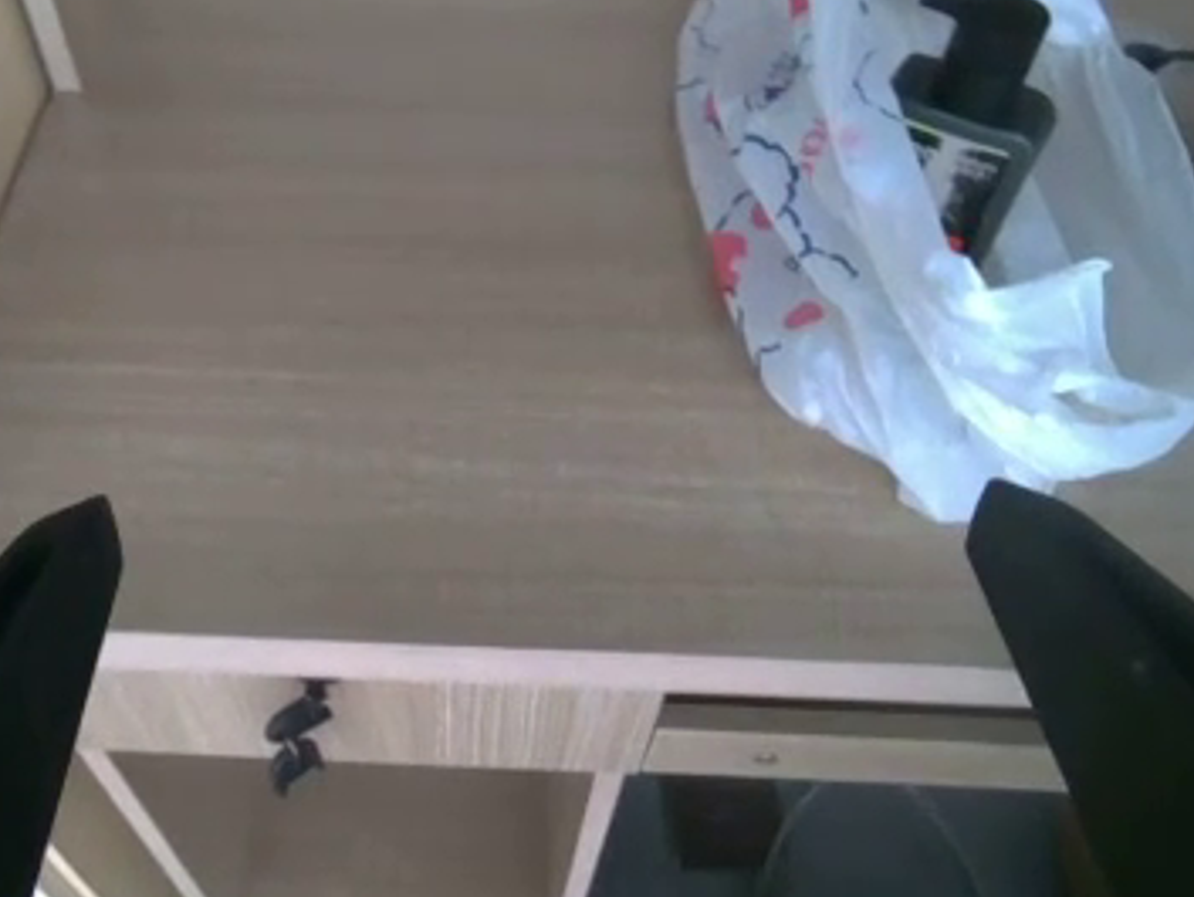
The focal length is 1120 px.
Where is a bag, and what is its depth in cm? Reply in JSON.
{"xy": [945, 319], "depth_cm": 35.2}
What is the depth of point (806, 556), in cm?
43.0
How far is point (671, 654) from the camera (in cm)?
40.5
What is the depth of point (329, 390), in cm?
47.3
